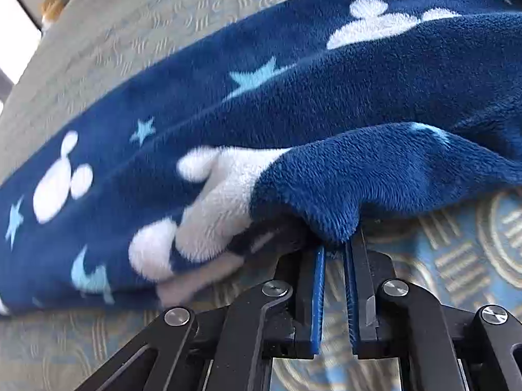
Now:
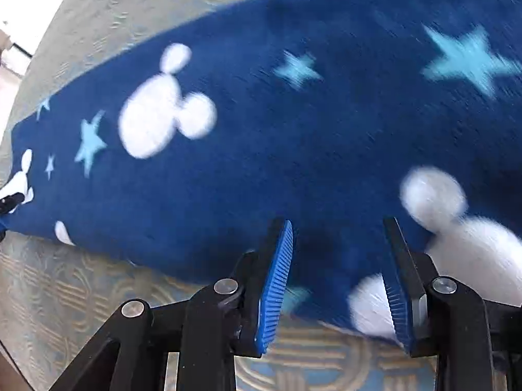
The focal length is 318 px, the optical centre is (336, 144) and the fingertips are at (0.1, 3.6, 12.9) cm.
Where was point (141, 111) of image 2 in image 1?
[47, 189]
